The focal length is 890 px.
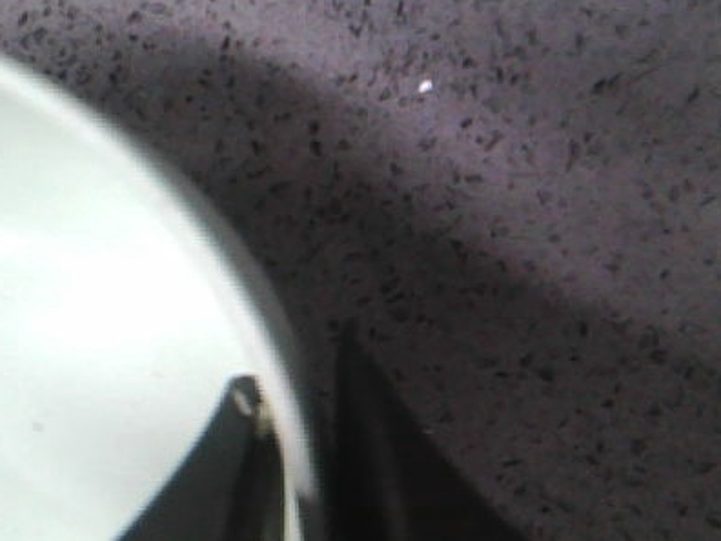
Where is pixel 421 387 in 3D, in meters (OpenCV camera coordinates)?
(0.010, 0.020, 0.156)

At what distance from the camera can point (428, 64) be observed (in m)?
0.155

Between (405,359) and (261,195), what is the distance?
0.038 metres

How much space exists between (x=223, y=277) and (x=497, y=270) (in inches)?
2.15

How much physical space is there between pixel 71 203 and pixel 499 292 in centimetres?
7.6

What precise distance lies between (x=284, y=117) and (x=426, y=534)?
0.305ft

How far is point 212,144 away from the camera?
6.24 inches

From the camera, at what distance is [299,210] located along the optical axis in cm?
15.8

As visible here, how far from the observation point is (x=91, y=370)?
162mm

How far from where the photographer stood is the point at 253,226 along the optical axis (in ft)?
0.519

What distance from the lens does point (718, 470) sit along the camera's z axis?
0.152m

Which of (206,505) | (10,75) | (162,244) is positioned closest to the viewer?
(206,505)

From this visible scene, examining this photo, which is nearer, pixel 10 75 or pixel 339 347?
pixel 10 75

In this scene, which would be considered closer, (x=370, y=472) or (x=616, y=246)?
(x=370, y=472)

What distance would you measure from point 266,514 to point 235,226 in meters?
0.069

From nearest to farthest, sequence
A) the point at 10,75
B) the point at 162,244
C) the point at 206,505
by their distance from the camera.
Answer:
the point at 206,505 → the point at 10,75 → the point at 162,244

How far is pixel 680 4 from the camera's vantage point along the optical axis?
151 millimetres

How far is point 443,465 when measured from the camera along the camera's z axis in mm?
91

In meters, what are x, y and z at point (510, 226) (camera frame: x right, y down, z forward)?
(0.026, -0.008, 0.154)

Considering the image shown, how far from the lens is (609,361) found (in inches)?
6.03

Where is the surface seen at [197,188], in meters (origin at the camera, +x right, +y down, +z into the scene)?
(-0.029, -0.015, 0.158)

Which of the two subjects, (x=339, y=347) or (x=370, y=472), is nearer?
(x=370, y=472)

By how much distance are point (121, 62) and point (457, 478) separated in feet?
0.346
